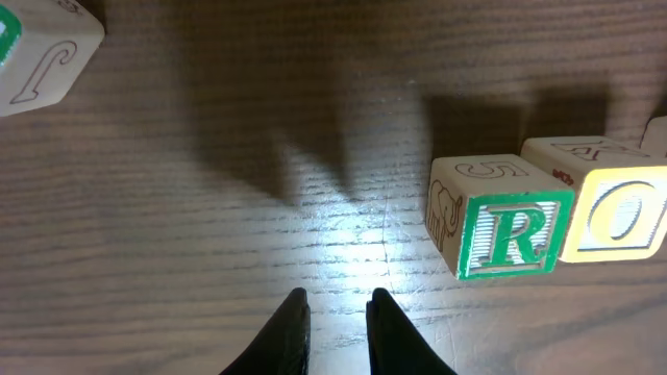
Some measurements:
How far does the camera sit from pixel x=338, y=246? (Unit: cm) 12.7 centimeters.
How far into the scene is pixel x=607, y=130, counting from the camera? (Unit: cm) 11.5 centimeters.
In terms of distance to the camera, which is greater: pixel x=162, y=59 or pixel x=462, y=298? Pixel x=462, y=298.
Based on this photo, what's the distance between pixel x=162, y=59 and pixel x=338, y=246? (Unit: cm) 8.4 centimeters.
